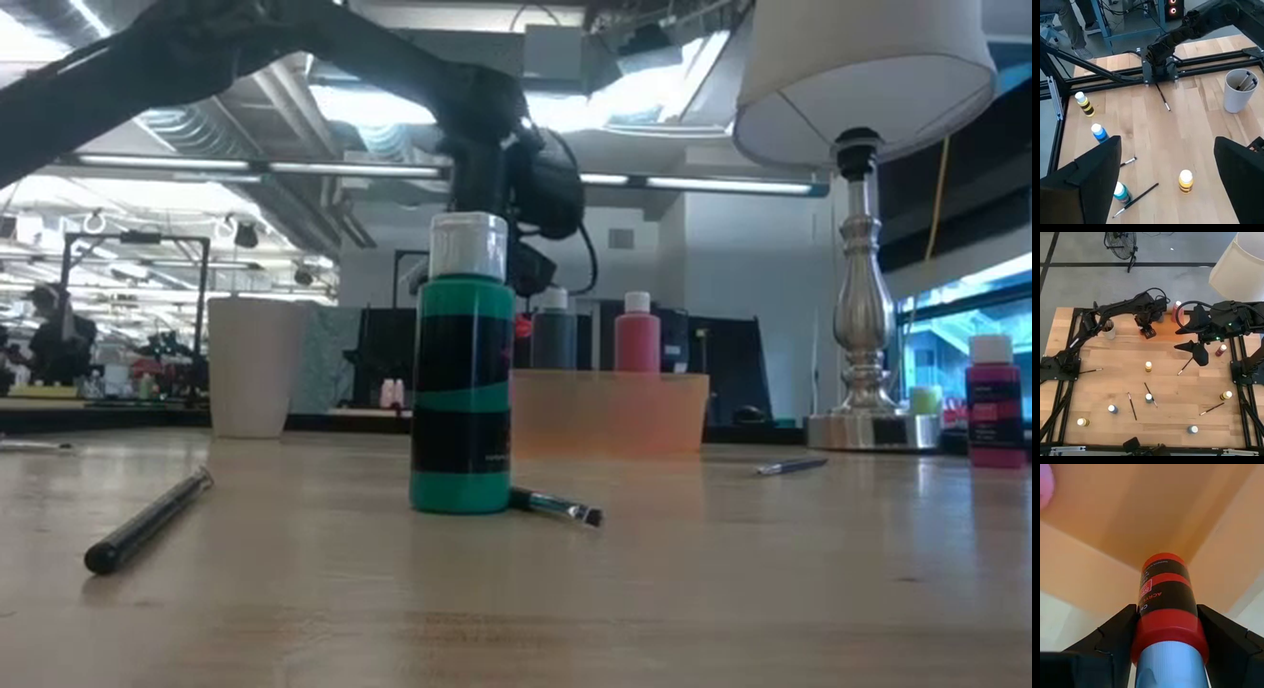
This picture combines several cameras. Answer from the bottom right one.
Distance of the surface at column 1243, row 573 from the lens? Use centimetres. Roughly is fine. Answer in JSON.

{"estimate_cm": 17}

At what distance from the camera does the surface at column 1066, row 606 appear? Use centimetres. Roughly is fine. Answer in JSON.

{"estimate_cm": 19}

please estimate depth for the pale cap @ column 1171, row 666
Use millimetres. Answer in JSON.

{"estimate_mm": 69}

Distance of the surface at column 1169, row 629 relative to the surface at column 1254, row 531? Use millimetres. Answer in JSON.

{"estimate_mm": 121}

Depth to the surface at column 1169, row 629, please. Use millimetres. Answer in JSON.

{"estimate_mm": 77}

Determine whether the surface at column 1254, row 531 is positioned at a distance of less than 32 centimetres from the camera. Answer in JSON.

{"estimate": true}

